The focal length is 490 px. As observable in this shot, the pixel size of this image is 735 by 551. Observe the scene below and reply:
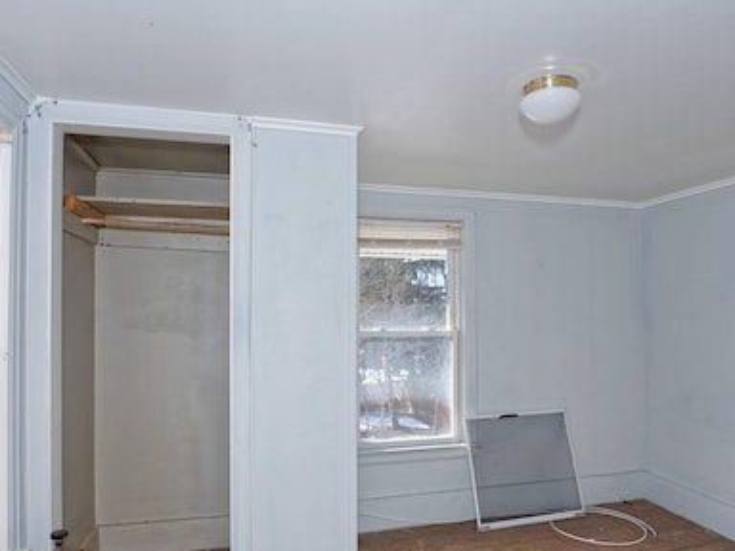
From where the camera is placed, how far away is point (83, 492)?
2555mm

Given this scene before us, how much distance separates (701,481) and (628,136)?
245 centimetres

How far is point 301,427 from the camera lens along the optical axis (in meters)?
2.13

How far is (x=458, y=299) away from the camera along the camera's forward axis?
11.5 ft

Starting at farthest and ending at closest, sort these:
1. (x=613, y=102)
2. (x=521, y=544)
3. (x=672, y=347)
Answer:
(x=672, y=347), (x=521, y=544), (x=613, y=102)

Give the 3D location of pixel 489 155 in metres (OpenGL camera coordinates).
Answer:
(0.67, 0.64, -2.75)

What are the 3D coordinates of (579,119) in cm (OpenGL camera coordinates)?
(94, 68, -224)

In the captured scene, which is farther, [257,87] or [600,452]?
[600,452]

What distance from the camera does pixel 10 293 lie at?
1785 mm

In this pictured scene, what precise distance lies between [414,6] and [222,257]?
6.71 ft

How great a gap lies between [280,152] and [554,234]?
7.64 feet

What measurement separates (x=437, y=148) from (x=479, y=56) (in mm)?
948

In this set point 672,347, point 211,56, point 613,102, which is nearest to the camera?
point 211,56

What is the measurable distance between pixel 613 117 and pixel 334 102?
1217 millimetres

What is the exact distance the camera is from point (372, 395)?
10.9 ft

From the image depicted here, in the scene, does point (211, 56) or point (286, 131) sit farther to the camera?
point (286, 131)

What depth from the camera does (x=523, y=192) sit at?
3554 millimetres

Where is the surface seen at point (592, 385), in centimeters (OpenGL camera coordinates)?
(171, -85, -365)

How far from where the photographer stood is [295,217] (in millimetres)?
2203

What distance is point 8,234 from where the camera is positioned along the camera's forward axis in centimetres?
179

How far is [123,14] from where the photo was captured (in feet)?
4.79

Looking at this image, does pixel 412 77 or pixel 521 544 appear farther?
pixel 521 544

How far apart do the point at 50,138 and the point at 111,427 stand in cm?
167
